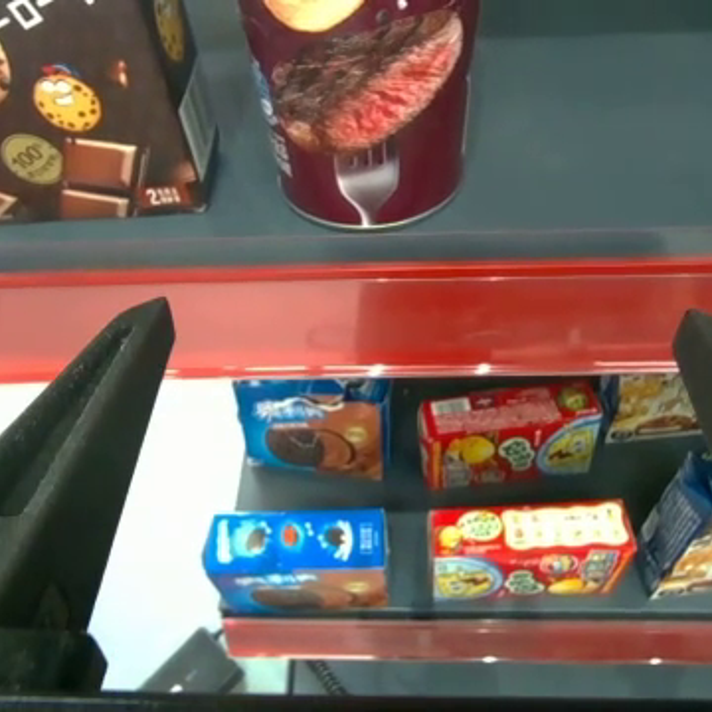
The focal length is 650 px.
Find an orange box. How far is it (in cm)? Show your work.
Pixel: (550, 550)
Opposite edges: (433, 556), (635, 545)
Size in pixels = sqrt((635 - 433)^2 + (556 - 545)^2) = 202 px
True size: about 14.9 cm
Distance from the camera = focal length * true size / size in pixels = 650 * 14.9 / 202 = 47.9 cm
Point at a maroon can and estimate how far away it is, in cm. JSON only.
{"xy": [360, 60], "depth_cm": 17.0}
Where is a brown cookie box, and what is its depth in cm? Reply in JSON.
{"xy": [40, 91], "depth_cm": 18.7}
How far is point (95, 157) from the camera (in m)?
0.205
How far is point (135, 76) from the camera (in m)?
0.185
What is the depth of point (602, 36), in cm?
28.1
